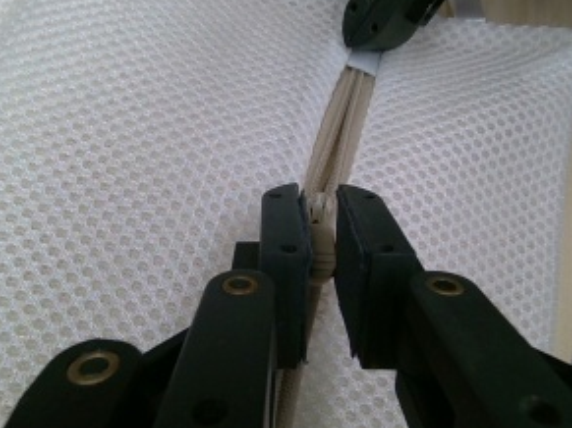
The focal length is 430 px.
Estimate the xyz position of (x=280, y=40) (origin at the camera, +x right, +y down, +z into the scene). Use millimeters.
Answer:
(-2, -62, 154)

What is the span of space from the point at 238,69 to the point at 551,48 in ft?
0.366

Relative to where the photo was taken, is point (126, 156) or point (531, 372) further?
point (126, 156)

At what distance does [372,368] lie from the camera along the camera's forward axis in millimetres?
81

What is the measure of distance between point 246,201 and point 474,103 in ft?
0.297

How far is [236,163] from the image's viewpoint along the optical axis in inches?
5.25

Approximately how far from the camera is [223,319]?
0.064m

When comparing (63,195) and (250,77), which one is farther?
(250,77)

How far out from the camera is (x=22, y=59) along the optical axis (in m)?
0.132

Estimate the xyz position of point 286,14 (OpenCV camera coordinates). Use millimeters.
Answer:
(0, -74, 159)

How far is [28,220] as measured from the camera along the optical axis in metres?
0.116

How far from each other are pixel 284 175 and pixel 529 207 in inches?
3.46

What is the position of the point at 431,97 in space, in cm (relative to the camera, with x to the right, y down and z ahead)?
(5.3, -4.3, 15.6)

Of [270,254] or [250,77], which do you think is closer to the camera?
[270,254]

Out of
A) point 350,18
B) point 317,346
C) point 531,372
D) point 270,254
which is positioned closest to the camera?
point 531,372

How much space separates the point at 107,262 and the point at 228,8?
0.326ft

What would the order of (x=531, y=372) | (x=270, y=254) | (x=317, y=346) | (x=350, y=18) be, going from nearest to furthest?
(x=531, y=372), (x=270, y=254), (x=317, y=346), (x=350, y=18)

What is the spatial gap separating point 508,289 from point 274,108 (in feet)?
0.317

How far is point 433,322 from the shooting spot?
0.206 feet

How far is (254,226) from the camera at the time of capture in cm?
12.8

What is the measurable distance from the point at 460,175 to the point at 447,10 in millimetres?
75

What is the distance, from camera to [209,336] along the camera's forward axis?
6.1 centimetres

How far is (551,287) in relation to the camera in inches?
5.52
